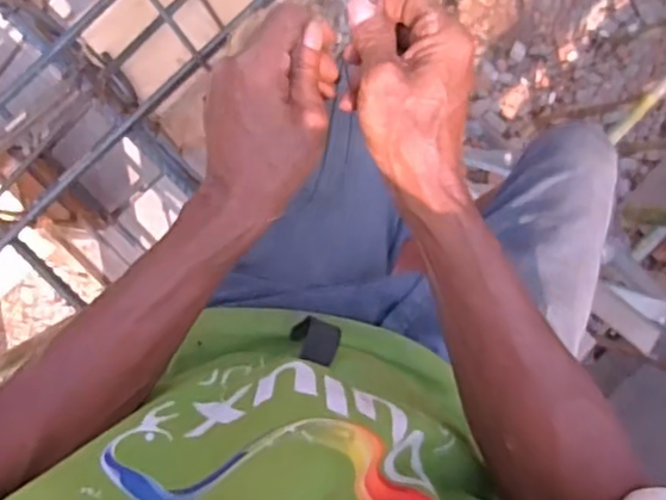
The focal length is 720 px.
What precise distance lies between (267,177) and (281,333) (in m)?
0.147

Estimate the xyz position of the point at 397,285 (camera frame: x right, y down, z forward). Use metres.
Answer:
(0.050, 0.027, 0.553)

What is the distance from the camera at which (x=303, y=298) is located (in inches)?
20.78

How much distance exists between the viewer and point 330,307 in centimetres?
53.3

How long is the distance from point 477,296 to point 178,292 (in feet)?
0.543

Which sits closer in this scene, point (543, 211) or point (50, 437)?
point (50, 437)

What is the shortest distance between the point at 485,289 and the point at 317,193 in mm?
182

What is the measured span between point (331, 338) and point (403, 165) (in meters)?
0.131

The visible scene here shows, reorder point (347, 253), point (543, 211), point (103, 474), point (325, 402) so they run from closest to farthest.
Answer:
point (103, 474) < point (325, 402) < point (347, 253) < point (543, 211)

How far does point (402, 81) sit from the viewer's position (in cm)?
38.3

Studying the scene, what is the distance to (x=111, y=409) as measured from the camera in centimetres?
39.9

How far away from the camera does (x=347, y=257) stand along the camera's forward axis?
560 mm

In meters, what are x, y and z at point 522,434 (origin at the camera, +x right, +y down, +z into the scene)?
(0.103, 0.100, 0.391)

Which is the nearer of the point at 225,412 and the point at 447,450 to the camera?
the point at 225,412

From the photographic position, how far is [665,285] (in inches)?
93.69

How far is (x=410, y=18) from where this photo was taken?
411mm

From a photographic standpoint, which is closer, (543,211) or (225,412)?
(225,412)

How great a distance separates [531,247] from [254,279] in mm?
250

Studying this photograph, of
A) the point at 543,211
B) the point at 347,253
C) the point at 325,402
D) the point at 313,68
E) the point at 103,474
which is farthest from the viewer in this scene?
the point at 543,211

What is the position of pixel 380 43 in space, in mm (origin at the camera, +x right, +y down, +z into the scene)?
(27, -116, 401)

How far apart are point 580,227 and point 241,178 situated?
14.00 inches

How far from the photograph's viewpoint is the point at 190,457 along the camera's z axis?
338mm

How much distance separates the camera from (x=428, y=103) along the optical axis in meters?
0.384
